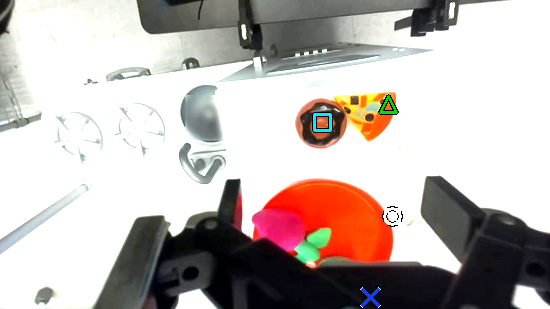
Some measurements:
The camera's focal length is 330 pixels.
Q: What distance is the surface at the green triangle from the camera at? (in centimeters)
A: Approx. 38.0 centimetres
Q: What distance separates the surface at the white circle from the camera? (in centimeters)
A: Approx. 43.9 centimetres
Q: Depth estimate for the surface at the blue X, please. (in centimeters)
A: Approx. 8.0 centimetres
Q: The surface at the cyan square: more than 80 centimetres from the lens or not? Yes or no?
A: No
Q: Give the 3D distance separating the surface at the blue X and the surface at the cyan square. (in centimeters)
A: Approx. 31.3 centimetres
